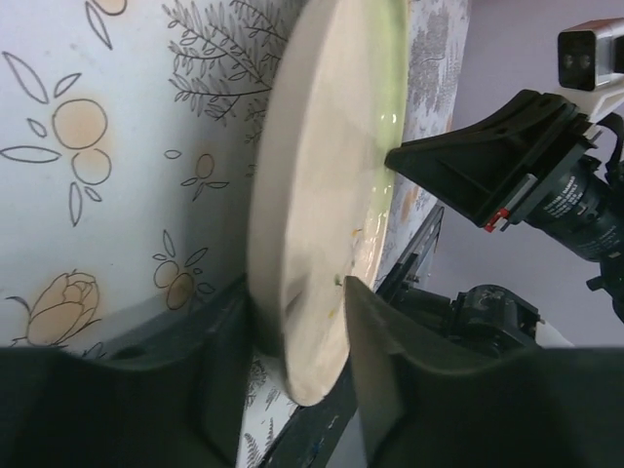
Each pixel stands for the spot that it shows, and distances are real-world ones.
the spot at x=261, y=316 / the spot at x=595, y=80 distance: 289 millimeters
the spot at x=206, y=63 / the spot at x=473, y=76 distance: 577 millimeters
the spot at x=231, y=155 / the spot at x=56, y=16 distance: 65 millimeters
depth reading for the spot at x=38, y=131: 77 millimeters
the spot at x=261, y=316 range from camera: 126 millimeters
